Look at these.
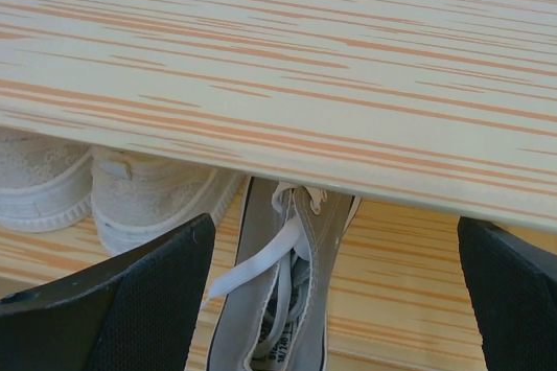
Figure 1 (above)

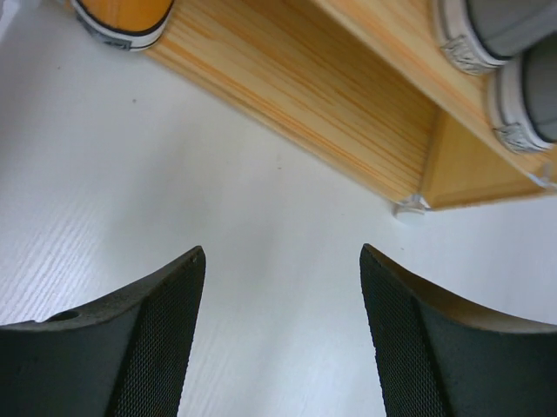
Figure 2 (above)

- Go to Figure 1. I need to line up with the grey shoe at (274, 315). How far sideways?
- left by 3.2 cm
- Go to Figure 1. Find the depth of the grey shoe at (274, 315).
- 22.1 cm
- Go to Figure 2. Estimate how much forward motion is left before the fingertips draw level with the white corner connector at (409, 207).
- 16.6 cm
